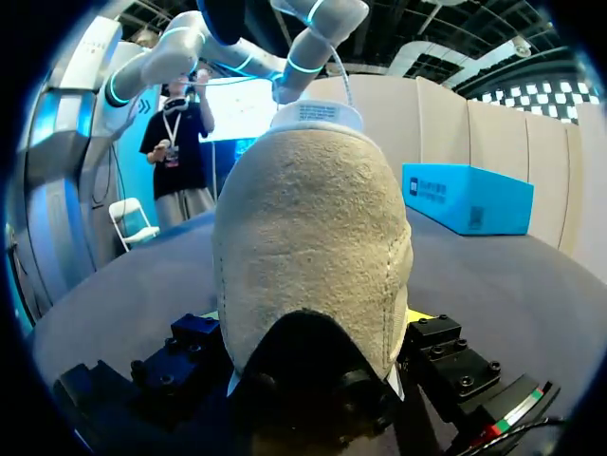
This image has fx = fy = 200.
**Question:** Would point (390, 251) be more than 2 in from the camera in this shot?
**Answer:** yes

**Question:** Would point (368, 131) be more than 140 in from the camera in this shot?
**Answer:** no

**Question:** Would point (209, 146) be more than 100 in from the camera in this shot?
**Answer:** no

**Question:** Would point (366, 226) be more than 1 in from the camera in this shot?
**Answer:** yes

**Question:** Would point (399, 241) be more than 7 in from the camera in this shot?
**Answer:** no

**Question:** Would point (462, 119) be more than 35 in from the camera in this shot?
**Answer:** yes

